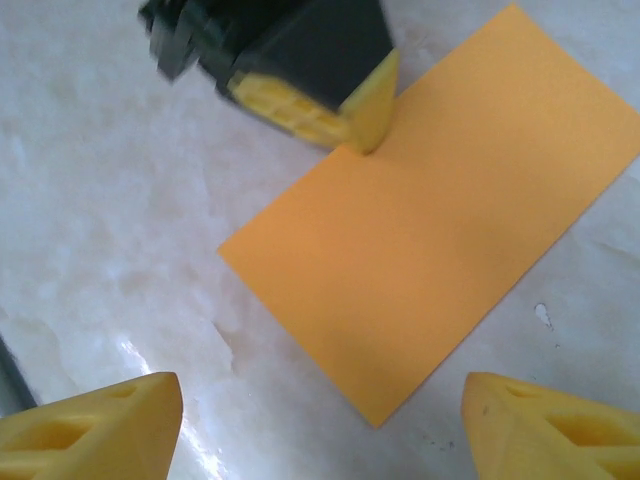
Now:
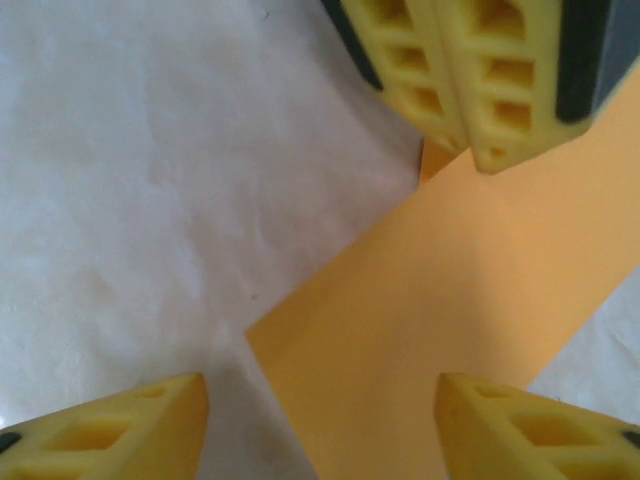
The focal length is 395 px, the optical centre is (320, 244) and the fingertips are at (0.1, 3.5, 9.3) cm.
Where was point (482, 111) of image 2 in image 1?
[321, 124]
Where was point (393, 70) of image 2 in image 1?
[287, 123]
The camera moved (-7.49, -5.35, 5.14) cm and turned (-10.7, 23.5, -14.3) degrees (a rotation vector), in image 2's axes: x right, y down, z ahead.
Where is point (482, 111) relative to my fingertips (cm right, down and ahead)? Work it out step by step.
Match in image 1: (321, 124)
Lens distortion: small
Corrected for the turn = (321, 124) rotated by (10.7, -23.5, 14.3) degrees = (190, 7)
Shift in x = 190 - 482 = -292 px
Pixels from centre = 190 - 320 = -130 px
Depth = (focal length × move right - pixels from centre × move ahead) / shift = (395 × (-7.49) - (-130) × 5.14) / (-292) = (-2958.55 - (-668.2)) / (-292) = -2290.35 / (-292) = 7.8 cm
Right of the camera = (x - centre x) × depth / focal length = (482 - 320) × 7.8 / 395 = 3.2 cm
Down from the camera = (y - centre y) × depth / focal length = (111 - 244) × 7.8 / 395 = -2.6 cm
From the fingertips = (right, down, depth) - fingertips = (3.2, -2.6, 7.8) - (0.1, 3.5, 9.3) = (3.1, -6.1, -1.5) cm
Between the fingers? no
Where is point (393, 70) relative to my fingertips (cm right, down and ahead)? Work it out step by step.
Match in image 1: (287, 123)
Lens distortion: small
Corrected for the turn = (287, 123) rotated by (10.7, -23.5, 14.3) degrees = (148, -13)
Shift in x = 148 - 393 = -245 px
Pixels from centre = 148 - 320 = -172 px
Depth = (focal length × move right - pixels from centre × move ahead) / shift = (395 × (-7.49) - (-172) × 5.14) / (-245) = (-2958.55 - (-884.08)) / (-245) = -2074.47 / (-245) = 8.5 cm
Right of the camera = (x - centre x) × depth / focal length = (393 - 320) × 8.5 / 395 = 1.6 cm
Down from the camera = (y - centre y) × depth / focal length = (70 - 244) × 8.5 / 395 = -3.7 cm
From the fingertips = (right, down, depth) - fingertips = (1.6, -3.7, 8.5) - (0.1, 3.5, 9.3) = (1.5, -7.2, -0.8) cm
Between the fingers? no
